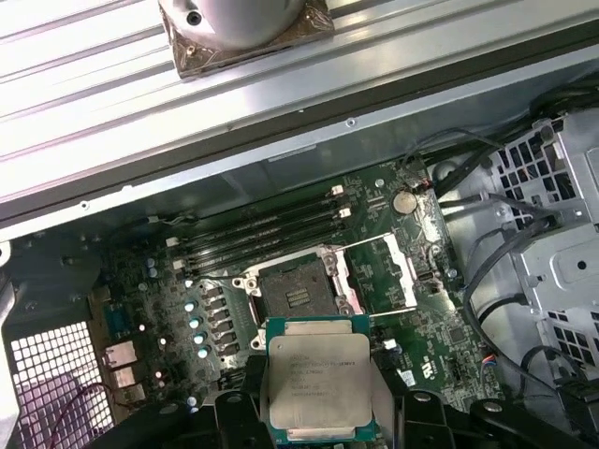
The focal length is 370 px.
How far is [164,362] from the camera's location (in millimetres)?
321

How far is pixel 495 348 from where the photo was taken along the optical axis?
308 millimetres

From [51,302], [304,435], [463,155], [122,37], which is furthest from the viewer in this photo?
[122,37]

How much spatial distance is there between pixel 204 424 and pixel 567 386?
0.27 metres

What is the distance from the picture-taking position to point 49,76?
0.37m

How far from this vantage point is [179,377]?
12.58 inches

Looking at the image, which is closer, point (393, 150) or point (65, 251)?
point (65, 251)

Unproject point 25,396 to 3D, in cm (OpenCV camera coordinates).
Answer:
(-15.9, 9.8, 21.5)

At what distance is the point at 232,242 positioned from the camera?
1.074ft

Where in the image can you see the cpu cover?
[409,271]

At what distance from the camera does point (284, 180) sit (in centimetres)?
29.0

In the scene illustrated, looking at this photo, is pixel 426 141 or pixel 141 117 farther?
pixel 141 117

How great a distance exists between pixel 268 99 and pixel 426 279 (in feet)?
0.73

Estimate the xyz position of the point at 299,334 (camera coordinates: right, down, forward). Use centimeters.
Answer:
(0.1, 4.5, 15.9)

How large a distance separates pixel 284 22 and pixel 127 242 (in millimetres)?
246

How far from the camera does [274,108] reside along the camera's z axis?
36.3 centimetres

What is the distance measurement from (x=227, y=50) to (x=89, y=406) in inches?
12.71

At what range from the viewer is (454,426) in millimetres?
106
